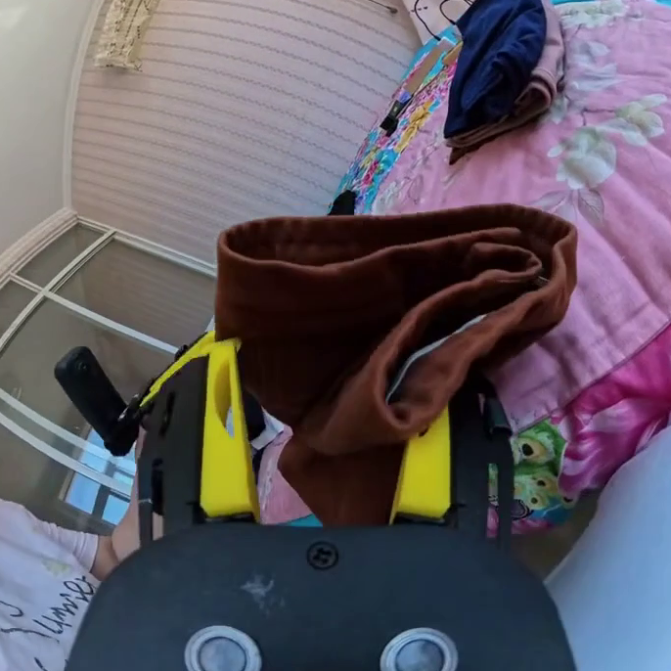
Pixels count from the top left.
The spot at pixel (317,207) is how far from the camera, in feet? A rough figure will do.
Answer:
6 feet.
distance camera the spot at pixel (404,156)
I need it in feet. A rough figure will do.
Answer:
2 feet.
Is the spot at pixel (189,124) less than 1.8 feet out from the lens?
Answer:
No.
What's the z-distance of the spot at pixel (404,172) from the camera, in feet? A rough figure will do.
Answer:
2 feet.
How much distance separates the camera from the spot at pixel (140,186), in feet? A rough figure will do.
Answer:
5 feet.
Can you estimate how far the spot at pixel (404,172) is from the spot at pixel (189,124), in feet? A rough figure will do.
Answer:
5 feet.
